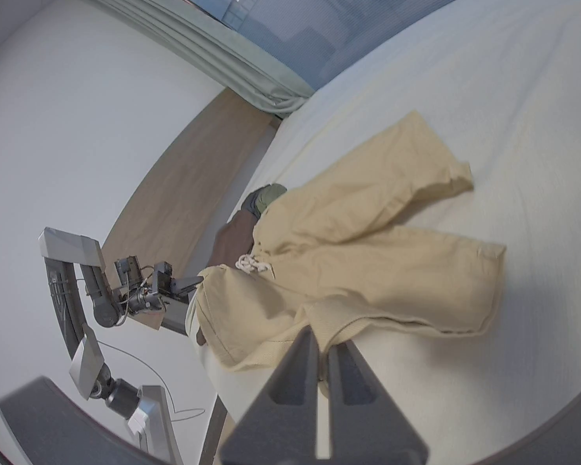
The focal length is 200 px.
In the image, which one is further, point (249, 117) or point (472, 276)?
point (249, 117)

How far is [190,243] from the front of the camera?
976mm

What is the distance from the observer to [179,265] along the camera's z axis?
935mm

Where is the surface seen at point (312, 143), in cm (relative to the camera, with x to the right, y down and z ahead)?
(6.6, -28.2, 61.1)

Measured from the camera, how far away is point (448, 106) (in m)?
0.22

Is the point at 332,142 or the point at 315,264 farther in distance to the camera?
the point at 332,142

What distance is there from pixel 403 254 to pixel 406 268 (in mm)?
17

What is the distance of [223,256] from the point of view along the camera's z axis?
624mm

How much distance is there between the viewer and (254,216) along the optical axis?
0.63 meters

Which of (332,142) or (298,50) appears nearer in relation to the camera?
(332,142)

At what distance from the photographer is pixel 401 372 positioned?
0.15 m

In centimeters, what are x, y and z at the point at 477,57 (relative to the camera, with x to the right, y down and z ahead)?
(32.9, -31.9, 19.2)

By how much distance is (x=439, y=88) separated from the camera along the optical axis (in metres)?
0.25

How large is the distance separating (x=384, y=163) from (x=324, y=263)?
17.7cm

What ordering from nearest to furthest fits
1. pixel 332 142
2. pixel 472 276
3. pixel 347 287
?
pixel 472 276
pixel 347 287
pixel 332 142

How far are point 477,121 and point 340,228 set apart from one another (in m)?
0.24

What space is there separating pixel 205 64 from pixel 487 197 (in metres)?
1.57

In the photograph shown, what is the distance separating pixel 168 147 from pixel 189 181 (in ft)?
0.74

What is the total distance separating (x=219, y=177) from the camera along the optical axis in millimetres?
1091

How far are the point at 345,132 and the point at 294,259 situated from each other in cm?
34.9

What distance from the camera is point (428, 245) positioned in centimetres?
18.1

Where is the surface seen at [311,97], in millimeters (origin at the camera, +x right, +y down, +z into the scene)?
(110, -831, 1101)

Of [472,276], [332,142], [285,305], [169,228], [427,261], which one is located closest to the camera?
[472,276]
